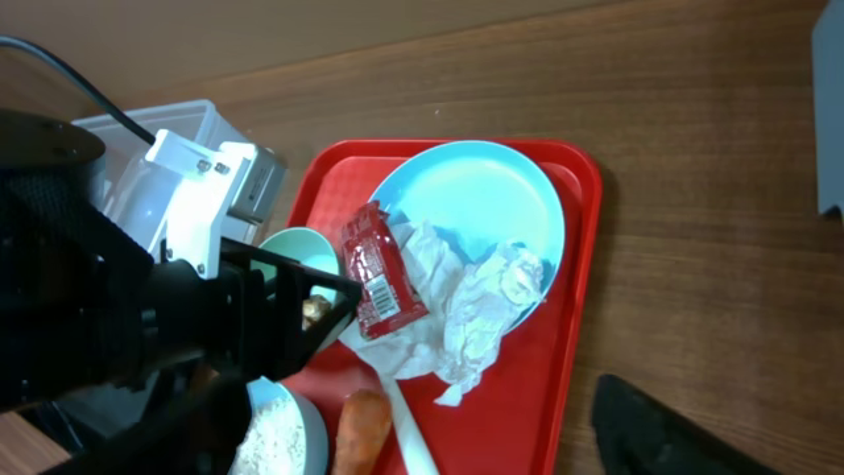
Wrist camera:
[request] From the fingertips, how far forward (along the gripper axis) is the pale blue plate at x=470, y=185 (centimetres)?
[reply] 29 cm
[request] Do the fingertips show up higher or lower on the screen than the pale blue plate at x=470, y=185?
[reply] lower
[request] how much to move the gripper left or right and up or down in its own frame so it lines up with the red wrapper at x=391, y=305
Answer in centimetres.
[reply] 2 cm left and 11 cm down
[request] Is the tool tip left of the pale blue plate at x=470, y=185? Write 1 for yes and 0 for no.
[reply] 1
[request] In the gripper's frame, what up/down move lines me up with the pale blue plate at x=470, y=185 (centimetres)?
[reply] 5 cm down
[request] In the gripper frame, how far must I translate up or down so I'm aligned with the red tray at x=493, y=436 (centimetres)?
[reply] 18 cm down
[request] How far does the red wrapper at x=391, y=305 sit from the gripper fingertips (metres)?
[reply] 0.24 m
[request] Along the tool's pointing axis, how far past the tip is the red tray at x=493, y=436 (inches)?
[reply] 6 in
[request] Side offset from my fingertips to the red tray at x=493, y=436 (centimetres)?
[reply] 5 cm right
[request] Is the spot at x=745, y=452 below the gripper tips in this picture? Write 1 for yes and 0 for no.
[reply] 1
